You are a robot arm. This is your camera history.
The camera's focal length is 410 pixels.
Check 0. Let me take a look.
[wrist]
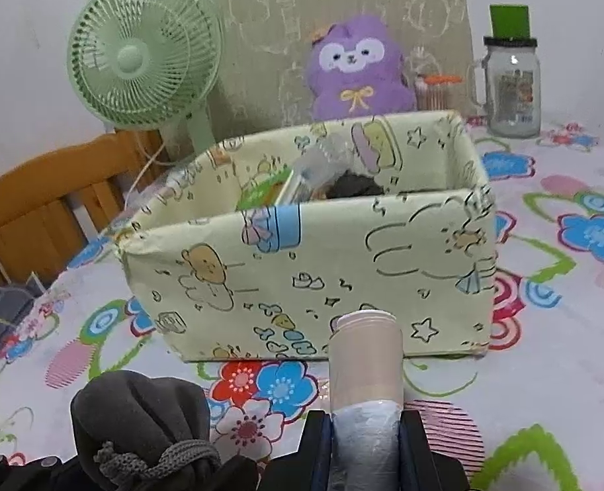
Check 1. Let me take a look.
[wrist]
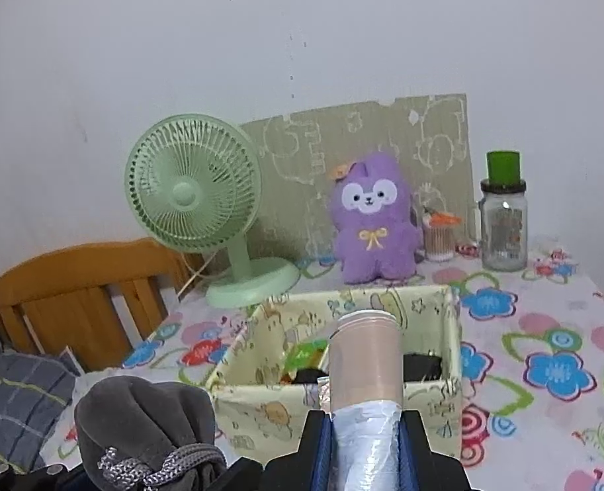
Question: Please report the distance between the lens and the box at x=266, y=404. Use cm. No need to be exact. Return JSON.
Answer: {"answer_cm": 28}

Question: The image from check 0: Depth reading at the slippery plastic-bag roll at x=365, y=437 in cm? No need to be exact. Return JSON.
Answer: {"answer_cm": 10}

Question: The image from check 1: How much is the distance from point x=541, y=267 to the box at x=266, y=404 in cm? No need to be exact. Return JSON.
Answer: {"answer_cm": 51}

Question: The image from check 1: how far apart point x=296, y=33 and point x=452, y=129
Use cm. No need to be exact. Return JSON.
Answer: {"answer_cm": 33}

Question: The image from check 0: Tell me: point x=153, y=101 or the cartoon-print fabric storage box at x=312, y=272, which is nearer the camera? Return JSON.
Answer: {"answer": "cartoon-print fabric storage box at x=312, y=272"}

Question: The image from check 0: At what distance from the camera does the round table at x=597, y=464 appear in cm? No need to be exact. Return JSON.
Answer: {"answer_cm": 12}

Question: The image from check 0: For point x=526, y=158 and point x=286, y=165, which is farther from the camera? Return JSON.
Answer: {"answer": "point x=526, y=158"}

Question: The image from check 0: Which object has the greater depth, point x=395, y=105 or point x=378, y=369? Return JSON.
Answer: {"answer": "point x=395, y=105"}

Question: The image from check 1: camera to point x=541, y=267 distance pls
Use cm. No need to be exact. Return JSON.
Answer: {"answer_cm": 57}

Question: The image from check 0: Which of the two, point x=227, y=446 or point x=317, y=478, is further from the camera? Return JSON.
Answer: {"answer": "point x=227, y=446"}

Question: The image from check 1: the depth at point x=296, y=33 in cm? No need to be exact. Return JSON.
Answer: {"answer_cm": 67}

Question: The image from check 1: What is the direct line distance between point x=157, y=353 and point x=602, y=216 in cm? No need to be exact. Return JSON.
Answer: {"answer_cm": 83}

